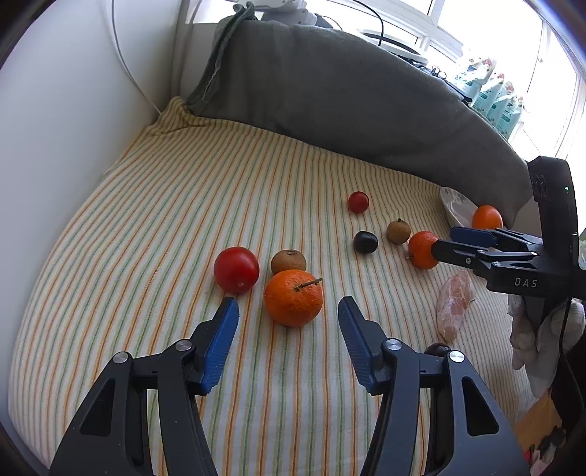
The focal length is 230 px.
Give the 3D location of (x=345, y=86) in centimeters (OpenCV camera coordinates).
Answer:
(8.1, -22.1, 25.6)

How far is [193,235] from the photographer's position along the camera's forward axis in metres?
0.174

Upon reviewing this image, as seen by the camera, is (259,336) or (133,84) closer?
(259,336)

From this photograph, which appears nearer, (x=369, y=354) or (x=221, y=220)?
(x=369, y=354)

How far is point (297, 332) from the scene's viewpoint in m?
0.141

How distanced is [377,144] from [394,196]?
0.314ft

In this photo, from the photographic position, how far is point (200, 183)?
0.219 metres

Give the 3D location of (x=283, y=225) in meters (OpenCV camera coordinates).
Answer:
(-0.005, -0.017, 0.209)

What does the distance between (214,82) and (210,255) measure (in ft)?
0.810

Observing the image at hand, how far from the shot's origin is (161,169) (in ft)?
0.723

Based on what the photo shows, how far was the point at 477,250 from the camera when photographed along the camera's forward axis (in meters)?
0.133

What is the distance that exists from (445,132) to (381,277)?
29.9cm

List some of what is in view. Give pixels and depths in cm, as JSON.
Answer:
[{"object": "striped cloth", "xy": [154, 205], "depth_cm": 18.4}, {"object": "tangerine", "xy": [293, 297], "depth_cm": 12.7}]

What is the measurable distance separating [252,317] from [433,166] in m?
0.402

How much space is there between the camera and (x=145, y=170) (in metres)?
0.215

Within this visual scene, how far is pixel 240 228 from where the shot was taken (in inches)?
7.54

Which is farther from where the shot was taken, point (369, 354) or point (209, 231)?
point (209, 231)

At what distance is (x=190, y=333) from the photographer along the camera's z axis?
0.403ft
